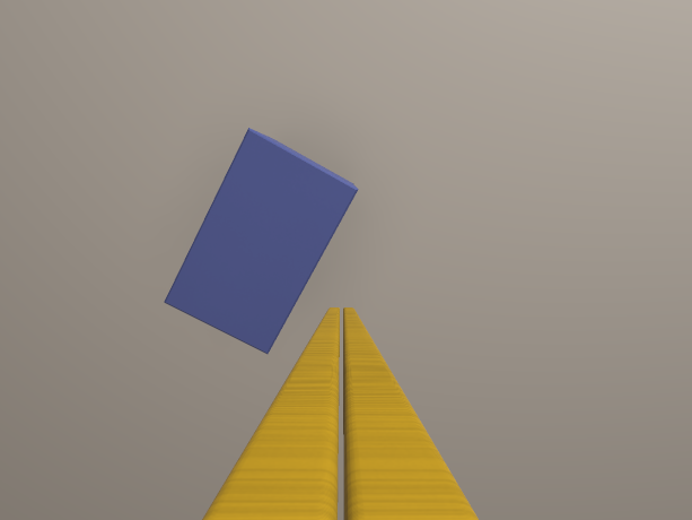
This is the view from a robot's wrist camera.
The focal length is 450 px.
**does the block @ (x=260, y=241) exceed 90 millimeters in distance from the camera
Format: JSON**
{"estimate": true}

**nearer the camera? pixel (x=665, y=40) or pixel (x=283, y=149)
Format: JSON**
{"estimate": "pixel (x=283, y=149)"}

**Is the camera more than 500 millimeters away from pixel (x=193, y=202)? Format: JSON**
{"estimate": false}

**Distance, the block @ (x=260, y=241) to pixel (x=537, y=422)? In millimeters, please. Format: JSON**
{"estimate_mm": 186}

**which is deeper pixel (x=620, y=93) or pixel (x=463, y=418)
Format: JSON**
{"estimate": "pixel (x=463, y=418)"}

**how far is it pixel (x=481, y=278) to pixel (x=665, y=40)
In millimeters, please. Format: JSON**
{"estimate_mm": 136}

